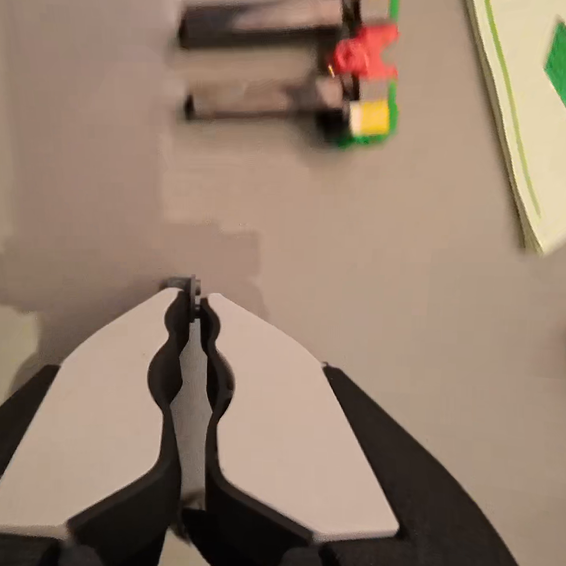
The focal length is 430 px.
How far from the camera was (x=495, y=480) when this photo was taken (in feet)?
0.789

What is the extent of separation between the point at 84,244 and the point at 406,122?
0.428ft

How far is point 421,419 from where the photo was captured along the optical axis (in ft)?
0.698

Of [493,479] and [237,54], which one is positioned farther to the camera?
[493,479]

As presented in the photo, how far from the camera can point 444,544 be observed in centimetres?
6.4

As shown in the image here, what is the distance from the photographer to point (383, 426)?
0.084 m

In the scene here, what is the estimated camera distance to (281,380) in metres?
0.092

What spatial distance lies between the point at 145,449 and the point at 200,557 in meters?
0.138

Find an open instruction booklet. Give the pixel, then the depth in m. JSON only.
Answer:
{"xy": [564, 14], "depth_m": 0.206}

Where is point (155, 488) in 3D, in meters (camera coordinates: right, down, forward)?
(-0.021, 0.034, 0.063)

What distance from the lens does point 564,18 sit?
20.6 cm

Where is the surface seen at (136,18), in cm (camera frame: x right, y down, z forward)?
(-4.8, -8.2, 13.7)

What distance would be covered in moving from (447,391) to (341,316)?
71 millimetres

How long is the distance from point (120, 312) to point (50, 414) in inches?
2.99

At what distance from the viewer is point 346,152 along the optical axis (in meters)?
0.176

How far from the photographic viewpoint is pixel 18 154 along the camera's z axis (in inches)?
4.92
